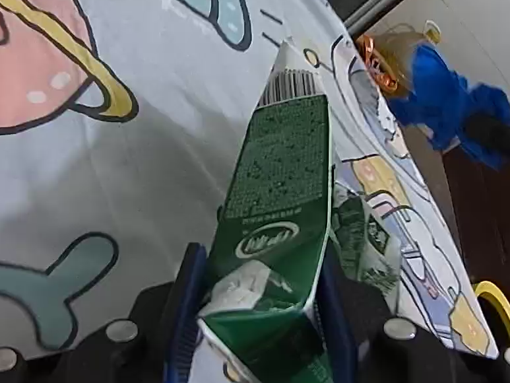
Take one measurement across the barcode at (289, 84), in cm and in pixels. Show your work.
True size: about 2.4 cm
Edge pixels: (264, 90), (315, 79)
Apparent size = sqrt((315 - 264)^2 + (90 - 79)^2) = 52 px
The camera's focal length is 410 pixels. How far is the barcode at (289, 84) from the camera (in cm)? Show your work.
Distance from the camera = focal length * true size / apparent size = 410 * 2.4 / 52 = 18.9 cm
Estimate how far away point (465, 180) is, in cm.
205.8
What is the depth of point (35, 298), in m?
0.136
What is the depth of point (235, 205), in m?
0.126
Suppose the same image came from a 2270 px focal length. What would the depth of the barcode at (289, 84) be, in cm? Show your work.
Distance from the camera = focal length * true size / apparent size = 2270 * 2.4 / 52 = 104.8 cm
